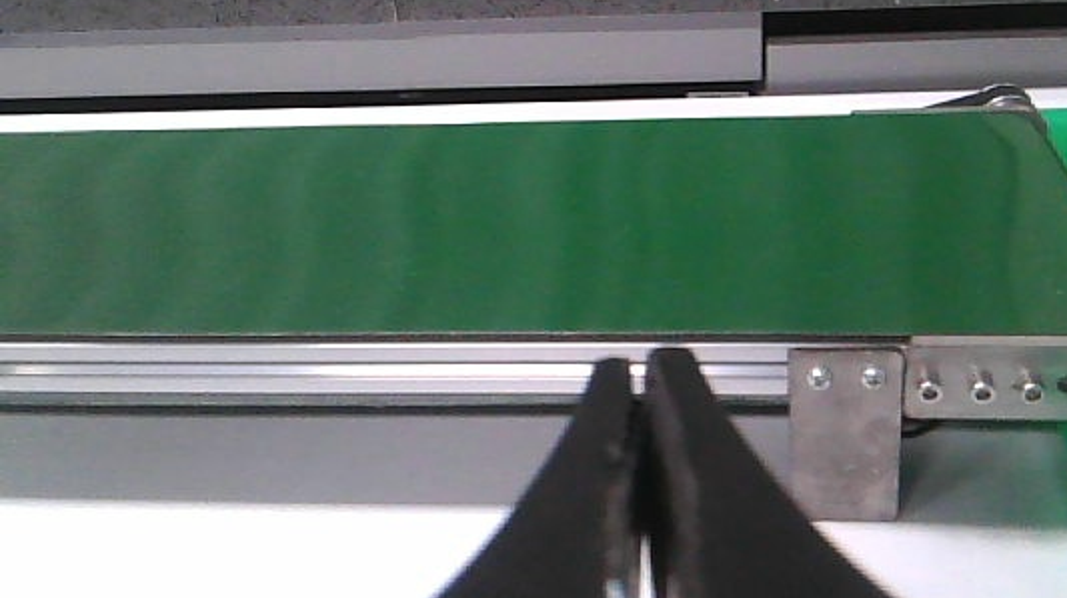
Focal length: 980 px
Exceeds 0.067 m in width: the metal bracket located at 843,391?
No
